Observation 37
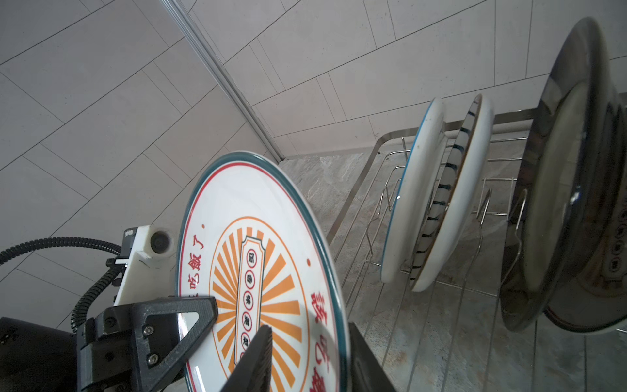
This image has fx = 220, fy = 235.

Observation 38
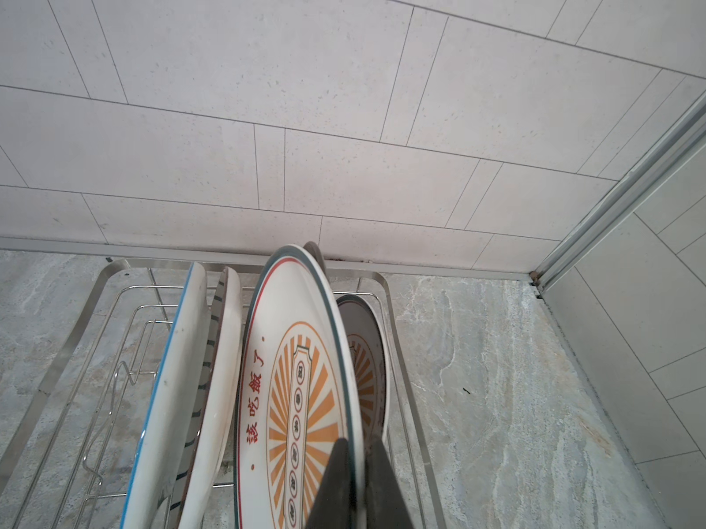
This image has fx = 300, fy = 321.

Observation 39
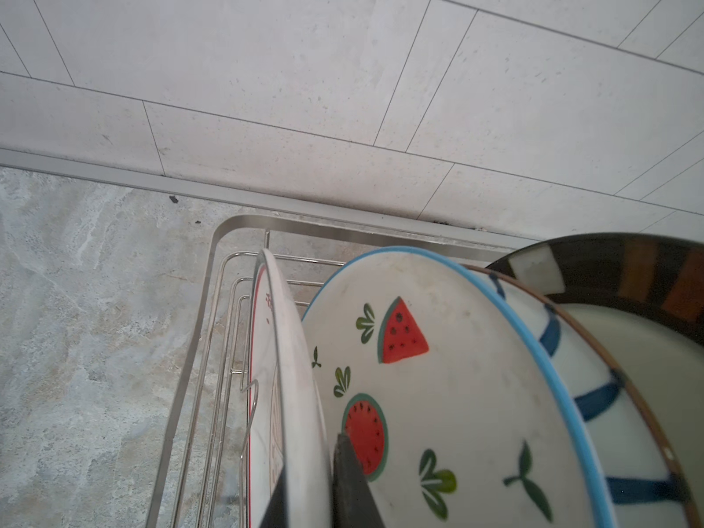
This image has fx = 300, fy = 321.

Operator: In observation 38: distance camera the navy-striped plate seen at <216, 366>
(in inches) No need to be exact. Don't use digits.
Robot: seven inches
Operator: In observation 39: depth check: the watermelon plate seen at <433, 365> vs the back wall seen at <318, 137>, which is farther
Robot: the back wall
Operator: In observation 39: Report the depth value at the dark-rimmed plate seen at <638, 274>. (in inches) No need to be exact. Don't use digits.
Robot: six inches
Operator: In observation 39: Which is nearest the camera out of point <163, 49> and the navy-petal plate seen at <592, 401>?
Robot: the navy-petal plate seen at <592, 401>
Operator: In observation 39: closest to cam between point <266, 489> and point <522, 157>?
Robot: point <266, 489>
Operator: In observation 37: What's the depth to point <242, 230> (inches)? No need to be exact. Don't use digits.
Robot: six inches
